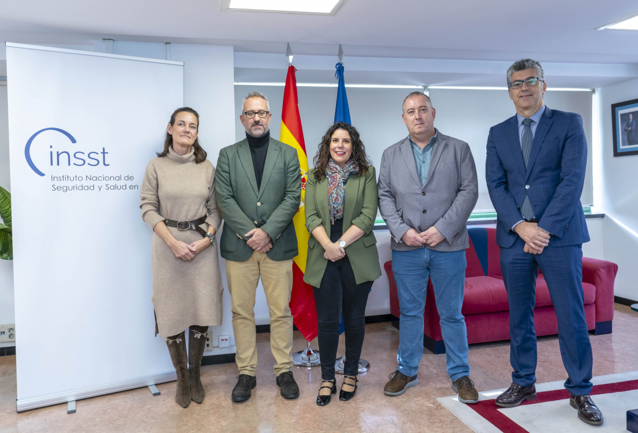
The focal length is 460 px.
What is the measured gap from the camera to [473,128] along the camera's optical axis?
5008mm

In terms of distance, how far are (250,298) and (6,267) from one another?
2379mm

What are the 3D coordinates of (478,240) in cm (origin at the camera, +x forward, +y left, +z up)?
(441, -154, -24)

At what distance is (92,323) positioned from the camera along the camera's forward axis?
9.82 feet

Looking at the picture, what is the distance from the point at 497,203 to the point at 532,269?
420 millimetres

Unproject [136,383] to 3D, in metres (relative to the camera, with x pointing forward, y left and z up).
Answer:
(3.12, 1.25, -1.14)

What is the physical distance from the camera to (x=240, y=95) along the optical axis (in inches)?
176

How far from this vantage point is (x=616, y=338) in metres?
3.88

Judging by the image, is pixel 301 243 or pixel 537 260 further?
pixel 301 243

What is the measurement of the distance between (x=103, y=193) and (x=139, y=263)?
0.53 meters

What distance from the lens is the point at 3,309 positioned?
3.85 metres

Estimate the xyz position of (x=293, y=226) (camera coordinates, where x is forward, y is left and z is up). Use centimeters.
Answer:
(302, 17, -7)

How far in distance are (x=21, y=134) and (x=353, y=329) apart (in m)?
2.37

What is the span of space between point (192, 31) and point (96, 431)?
2.63 m

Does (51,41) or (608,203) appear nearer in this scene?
(51,41)

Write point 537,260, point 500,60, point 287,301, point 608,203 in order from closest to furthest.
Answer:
point 537,260 → point 287,301 → point 500,60 → point 608,203

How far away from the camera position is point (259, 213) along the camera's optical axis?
9.44 ft

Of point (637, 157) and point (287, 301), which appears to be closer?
point (287, 301)

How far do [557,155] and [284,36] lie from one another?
2.13 metres

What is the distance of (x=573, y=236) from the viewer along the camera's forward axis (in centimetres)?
243

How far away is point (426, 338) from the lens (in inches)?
149

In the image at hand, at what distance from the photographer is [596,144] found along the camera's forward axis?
17.7 feet

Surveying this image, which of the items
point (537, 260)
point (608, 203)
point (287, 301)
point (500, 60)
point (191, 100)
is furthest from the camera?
point (608, 203)
